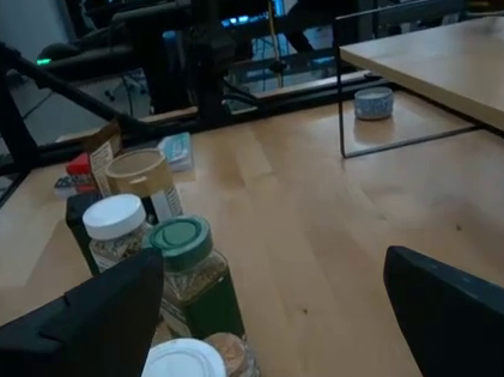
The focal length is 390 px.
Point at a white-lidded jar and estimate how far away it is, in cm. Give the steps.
Location: (117, 229)
Opposite edges: (91, 239), (145, 217)
Apparent size = √((145 − 91)² + (239 − 217)²) = 58 px
Real size ≈ 4.2 cm
Depth = focal length × real size ÷ apparent size = 390 × 4.2 ÷ 58 = 28.2 cm
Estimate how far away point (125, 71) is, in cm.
109.4
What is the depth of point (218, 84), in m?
0.71
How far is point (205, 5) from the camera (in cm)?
63.8
